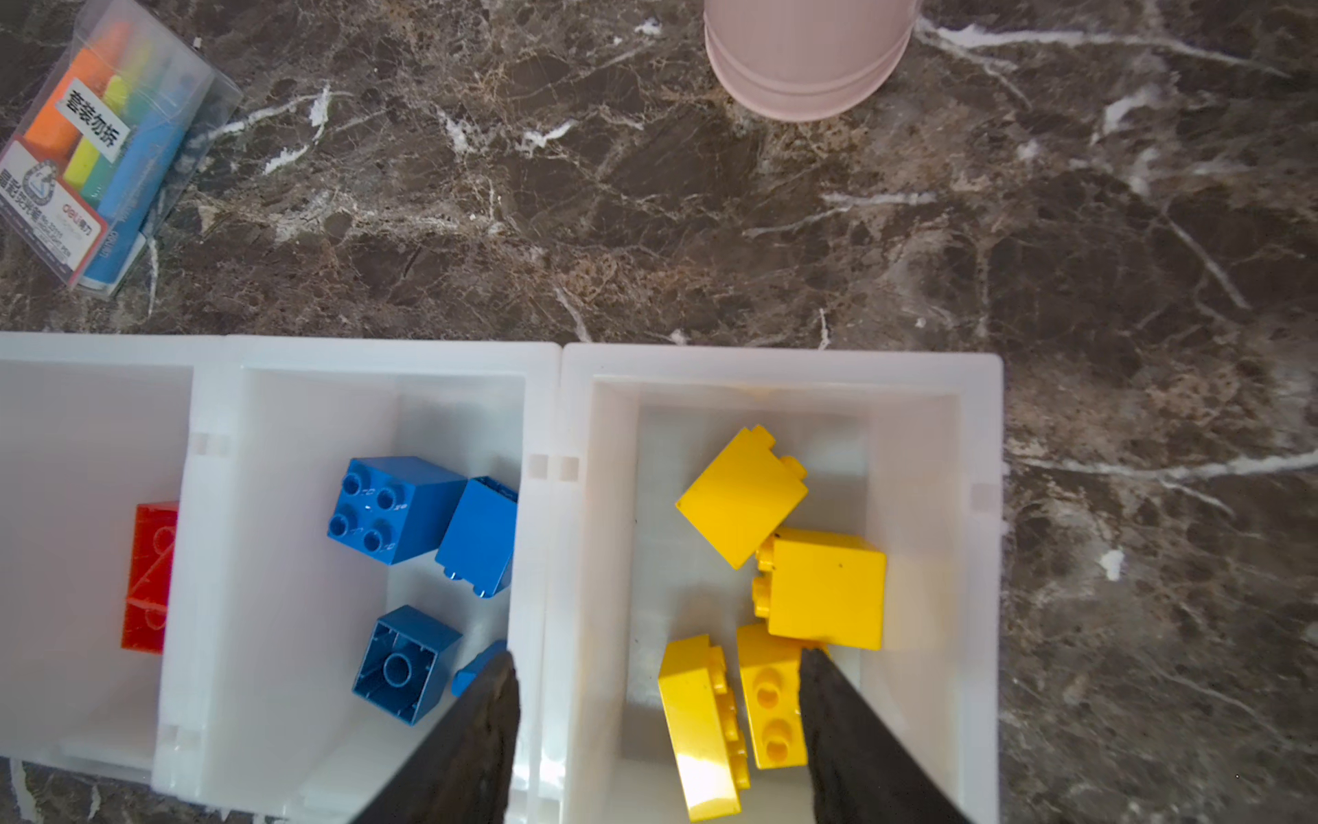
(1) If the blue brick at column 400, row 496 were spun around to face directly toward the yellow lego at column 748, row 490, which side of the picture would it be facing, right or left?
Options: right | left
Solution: right
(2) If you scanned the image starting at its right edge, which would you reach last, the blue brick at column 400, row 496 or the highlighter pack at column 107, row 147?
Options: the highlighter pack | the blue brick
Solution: the highlighter pack
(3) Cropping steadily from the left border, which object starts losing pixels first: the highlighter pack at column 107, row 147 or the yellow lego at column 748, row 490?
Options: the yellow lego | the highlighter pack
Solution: the highlighter pack
